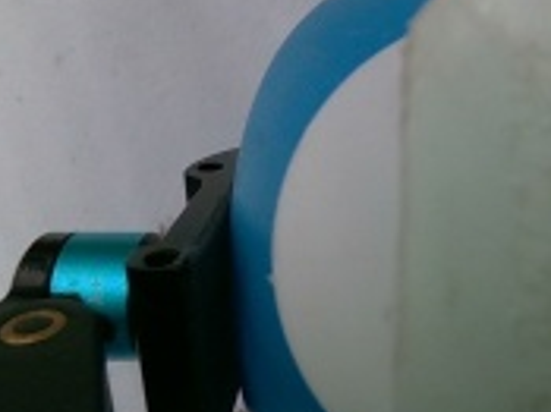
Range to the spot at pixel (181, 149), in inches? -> 9.7 in.
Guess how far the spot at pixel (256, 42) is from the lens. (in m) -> 0.244 m.
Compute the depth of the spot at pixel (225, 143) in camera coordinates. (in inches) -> 9.6 in.
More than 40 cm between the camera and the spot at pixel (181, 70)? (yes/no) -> No.
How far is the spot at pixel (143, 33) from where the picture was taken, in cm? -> 25.1 cm.
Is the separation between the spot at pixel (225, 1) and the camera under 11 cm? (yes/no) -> No.
